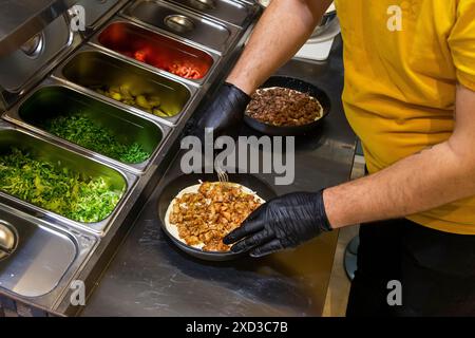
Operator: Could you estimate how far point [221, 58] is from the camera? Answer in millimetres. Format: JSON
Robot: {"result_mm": 1734}
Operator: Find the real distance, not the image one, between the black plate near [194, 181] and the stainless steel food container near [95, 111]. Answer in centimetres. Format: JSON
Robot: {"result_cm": 27.1}
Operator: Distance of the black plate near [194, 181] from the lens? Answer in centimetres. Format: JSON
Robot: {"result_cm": 145.9}
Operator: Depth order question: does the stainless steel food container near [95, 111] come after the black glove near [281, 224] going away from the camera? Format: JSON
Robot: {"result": true}
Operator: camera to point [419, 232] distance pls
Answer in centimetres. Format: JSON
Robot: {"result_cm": 140.7}
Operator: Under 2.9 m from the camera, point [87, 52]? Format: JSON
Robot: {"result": true}
